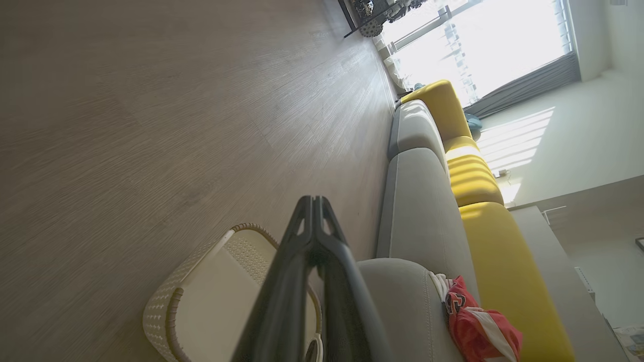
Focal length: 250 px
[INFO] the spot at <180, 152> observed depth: 553 millimetres
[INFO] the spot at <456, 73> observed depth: 3579 millimetres
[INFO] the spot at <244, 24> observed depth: 945 millimetres
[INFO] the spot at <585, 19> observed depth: 2833 millimetres
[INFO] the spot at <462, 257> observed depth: 1064 millimetres
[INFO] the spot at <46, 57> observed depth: 399 millimetres
